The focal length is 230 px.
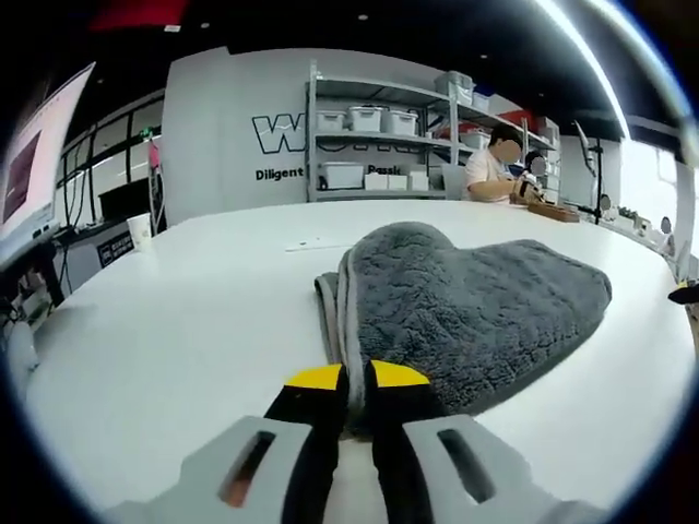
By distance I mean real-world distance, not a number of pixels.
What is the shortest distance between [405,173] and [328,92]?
55.68 inches

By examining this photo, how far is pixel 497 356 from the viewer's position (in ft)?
0.364

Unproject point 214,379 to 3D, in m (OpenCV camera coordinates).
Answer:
(-0.093, 0.078, 0.119)

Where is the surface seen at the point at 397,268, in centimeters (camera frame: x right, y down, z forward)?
(3.4, 0.5, 18.0)

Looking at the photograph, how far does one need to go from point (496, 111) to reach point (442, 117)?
161.7cm

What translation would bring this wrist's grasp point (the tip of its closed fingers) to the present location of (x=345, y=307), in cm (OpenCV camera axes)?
(-0.3, -2.0, 2.7)

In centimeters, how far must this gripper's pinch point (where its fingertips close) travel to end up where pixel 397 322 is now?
3.3

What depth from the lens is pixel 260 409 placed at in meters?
0.104

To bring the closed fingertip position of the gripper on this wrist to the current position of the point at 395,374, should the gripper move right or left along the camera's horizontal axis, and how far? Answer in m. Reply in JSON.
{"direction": "right", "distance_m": 0.020}

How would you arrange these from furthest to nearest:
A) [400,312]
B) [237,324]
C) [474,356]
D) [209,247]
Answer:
[209,247] → [237,324] → [400,312] → [474,356]

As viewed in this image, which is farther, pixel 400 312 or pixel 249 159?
pixel 249 159

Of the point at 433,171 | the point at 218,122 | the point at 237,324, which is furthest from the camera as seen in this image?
the point at 433,171

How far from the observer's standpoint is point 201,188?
2.049 metres

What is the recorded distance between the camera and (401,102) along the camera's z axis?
2.352 metres

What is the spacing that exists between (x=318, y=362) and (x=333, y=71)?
305.5 centimetres

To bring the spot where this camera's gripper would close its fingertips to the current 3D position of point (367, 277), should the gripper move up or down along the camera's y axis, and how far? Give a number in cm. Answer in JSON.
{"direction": "up", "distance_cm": 3.8}

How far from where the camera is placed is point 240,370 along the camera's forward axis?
0.130 metres

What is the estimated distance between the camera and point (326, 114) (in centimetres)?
188.4

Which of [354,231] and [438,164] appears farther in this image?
[438,164]

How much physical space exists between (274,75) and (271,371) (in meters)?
2.960

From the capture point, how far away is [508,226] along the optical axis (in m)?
0.552

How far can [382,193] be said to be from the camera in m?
2.330

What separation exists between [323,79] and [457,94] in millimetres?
1633

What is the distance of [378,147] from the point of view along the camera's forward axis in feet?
8.638

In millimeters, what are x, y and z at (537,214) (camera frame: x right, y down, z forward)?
(1004, -256, 952)

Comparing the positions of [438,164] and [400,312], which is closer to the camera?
[400,312]
